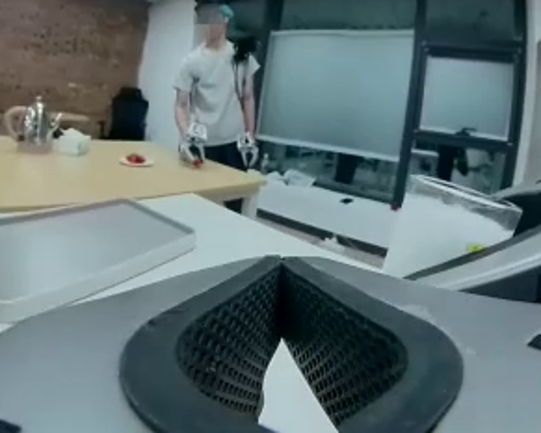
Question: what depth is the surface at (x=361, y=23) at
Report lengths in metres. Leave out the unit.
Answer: 2.24

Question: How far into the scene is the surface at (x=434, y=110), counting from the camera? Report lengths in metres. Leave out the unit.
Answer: 2.13

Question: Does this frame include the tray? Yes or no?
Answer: yes

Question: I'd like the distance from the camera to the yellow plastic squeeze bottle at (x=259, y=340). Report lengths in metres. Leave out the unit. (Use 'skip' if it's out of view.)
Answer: skip

